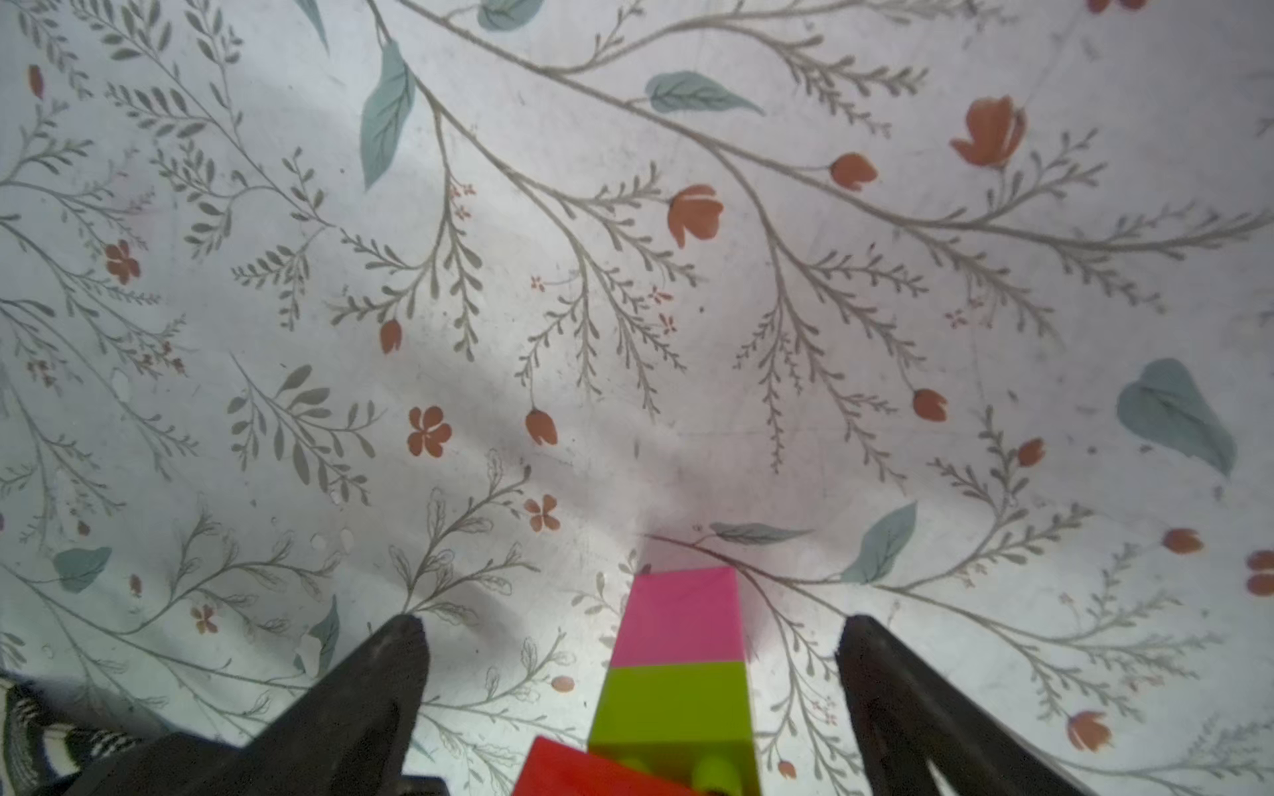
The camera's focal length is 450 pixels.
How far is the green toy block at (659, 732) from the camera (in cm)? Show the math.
True size ≈ 3.1 cm
Edges: (589, 736), (751, 728)
Apparent size = √((751 - 589)² + (736 - 728)²) = 162 px
Distance = focal length · true size / apparent size = 450 · 3.1 / 162 = 8.6 cm
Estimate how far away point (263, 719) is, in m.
0.17
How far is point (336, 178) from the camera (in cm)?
14.2
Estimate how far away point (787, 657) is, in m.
0.14
